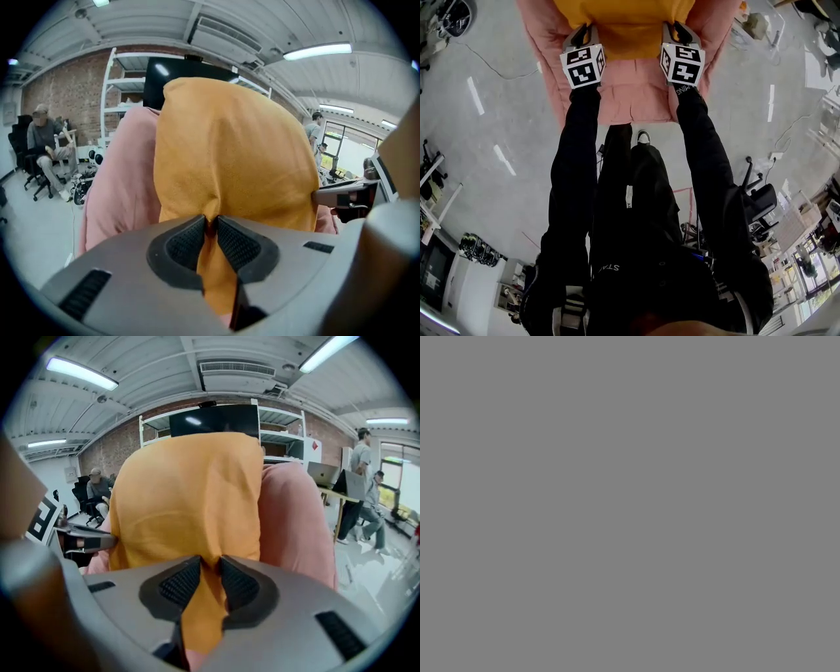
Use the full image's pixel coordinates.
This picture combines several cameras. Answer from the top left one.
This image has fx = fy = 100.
(1) Depth of the spot at pixel (136,182) from the viewer?
Solution: The distance between the lens and the spot at pixel (136,182) is 5.9 inches.
(2) Depth of the spot at pixel (131,221) from the viewer?
Solution: The distance between the lens and the spot at pixel (131,221) is 4.9 inches.
(3) Depth of the spot at pixel (125,199) from the viewer?
Solution: The distance between the lens and the spot at pixel (125,199) is 5.0 inches.
(4) Depth of the spot at pixel (291,111) from the viewer?
Solution: The distance between the lens and the spot at pixel (291,111) is 120.1 inches.
(5) Depth of the spot at pixel (136,201) from the viewer?
Solution: The distance between the lens and the spot at pixel (136,201) is 5.6 inches.
(6) Depth of the spot at pixel (286,102) from the viewer?
Solution: The distance between the lens and the spot at pixel (286,102) is 108.1 inches.
(7) From where this photo was taken, how far away is the spot at pixel (120,135)?
Solution: From where the picture was taken, the spot at pixel (120,135) is about 6.1 inches away.
(8) how far apart the spot at pixel (286,102) and the spot at pixel (136,201)
Solution: The distance separating the spot at pixel (286,102) and the spot at pixel (136,201) is roughly 180.3 inches.
